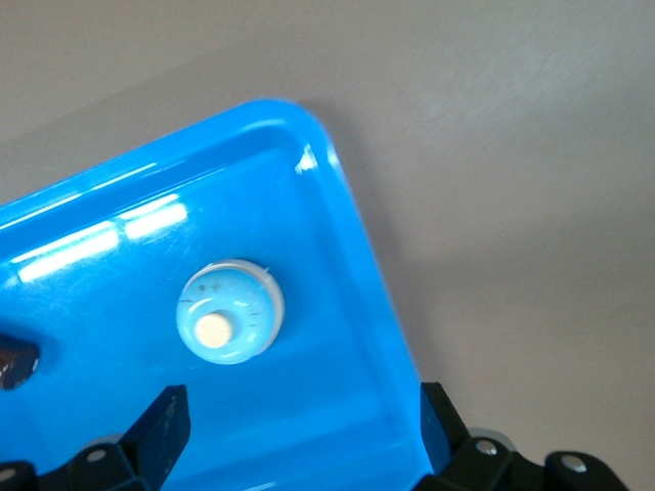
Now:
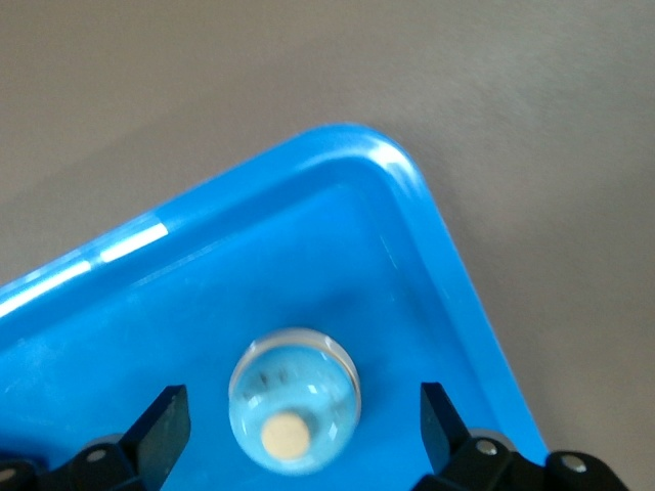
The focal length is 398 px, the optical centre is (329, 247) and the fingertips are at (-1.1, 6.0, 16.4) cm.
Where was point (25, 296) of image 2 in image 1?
[26, 213]
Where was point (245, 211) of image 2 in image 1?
[201, 161]
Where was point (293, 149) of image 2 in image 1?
[238, 115]
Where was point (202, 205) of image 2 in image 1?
[167, 153]
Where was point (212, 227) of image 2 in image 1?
[176, 171]
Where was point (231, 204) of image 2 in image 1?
[189, 153]
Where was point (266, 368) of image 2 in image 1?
[205, 282]
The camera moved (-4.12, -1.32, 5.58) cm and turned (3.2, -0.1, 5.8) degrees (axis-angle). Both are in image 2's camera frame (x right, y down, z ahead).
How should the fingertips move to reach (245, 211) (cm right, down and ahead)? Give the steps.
Same point in image 1: (201, 161)
Lens distortion: small
Without the rotation = (201, 161) rotated by (-3.2, 0.1, -5.8) degrees = (196, 197)
Disparity in x = 196 - 245 = -49 px
Pixels from centre = 196 - 329 = -133 px
Depth = (focal length · move right - pixels from centre · move ahead) / disparity = (398 · (-4.12) - (-133) · 5.58) / (-49) = (-1639.76 - (-742.14)) / (-49) = -897.62 / (-49) = 18.3 cm
Right of the camera = (x - centre x) · depth / focal length = (245 - 329) · 18.3 / 398 = -3.9 cm
Down from the camera = (y - centre y) · depth / focal length = (211 - 247) · 18.3 / 398 = -1.7 cm
From the fingertips = (right, down, depth) - fingertips = (-3.9, -1.7, 18.3) - (-1.1, 6.0, 16.4) = (-2.8, -7.7, 1.9) cm
Is that point where the fingertips would close? no
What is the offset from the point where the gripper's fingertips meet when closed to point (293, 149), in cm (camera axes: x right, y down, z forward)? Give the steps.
Same point in image 1: (238, 115)
Lens distortion: small
Without the rotation = (238, 115) rotated by (-3.2, 0.1, -5.8) degrees = (229, 149)
Disparity in x = 229 - 293 = -64 px
Pixels from centre = 229 - 329 = -100 px
Depth = (focal length · move right - pixels from centre · move ahead) / disparity = (398 · (-4.12) - (-100) · 5.58) / (-64) = (-1639.76 - (-558)) / (-64) = -1081.76 / (-64) = 16.9 cm
Right of the camera = (x - centre x) · depth / focal length = (293 - 329) · 16.9 / 398 = -1.5 cm
Down from the camera = (y - centre y) · depth / focal length = (149 - 247) · 16.9 / 398 = -4.2 cm
From the fingertips = (right, down, depth) - fingertips = (-1.5, -4.2, 16.9) - (-1.1, 6.0, 16.4) = (-0.4, -10.2, 0.5) cm
Is that point where the fingertips would close? no
